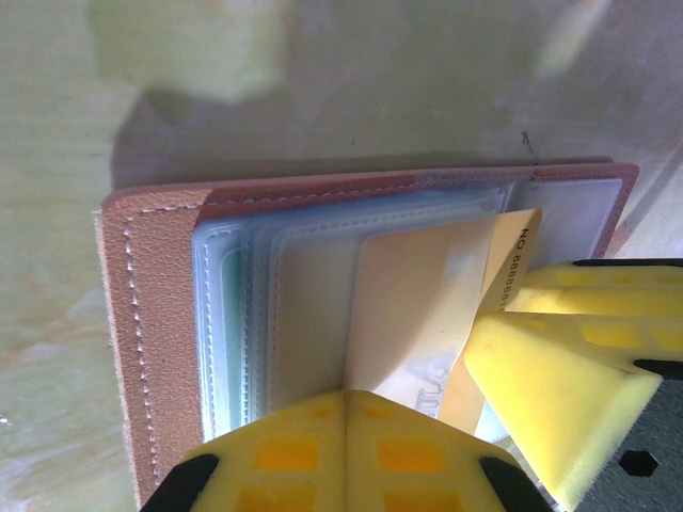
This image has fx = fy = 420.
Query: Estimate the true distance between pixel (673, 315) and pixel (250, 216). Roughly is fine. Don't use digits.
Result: four inches
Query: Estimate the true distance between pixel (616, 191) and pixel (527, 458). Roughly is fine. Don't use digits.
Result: four inches
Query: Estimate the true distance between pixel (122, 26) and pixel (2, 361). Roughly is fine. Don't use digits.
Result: two inches
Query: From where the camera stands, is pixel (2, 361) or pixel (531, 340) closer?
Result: pixel (2, 361)
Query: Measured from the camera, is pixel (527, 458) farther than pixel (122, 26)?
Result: yep
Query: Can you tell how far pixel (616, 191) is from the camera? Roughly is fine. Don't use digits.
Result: six inches
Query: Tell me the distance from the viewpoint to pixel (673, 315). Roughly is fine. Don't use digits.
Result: four inches
